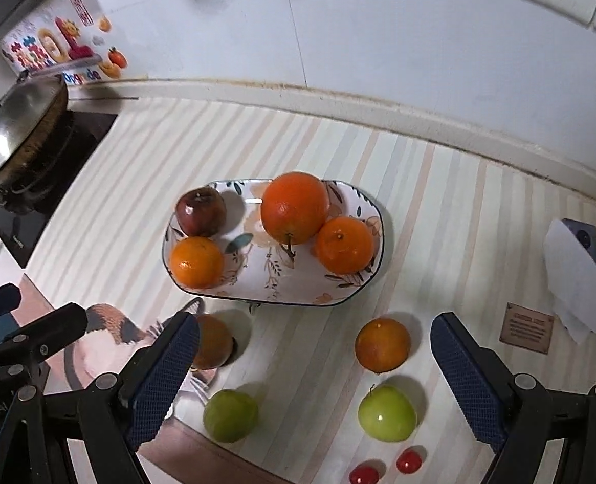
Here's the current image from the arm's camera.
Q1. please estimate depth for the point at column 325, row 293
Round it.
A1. 34 centimeters.

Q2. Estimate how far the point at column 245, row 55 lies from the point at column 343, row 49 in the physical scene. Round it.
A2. 16 centimeters.

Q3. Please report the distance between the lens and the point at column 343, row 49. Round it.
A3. 35 centimeters.

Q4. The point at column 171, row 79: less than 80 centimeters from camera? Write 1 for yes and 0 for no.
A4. 1

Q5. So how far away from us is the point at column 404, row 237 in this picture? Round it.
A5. 36 centimeters.

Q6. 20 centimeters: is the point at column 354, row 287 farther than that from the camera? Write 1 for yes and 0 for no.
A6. 1

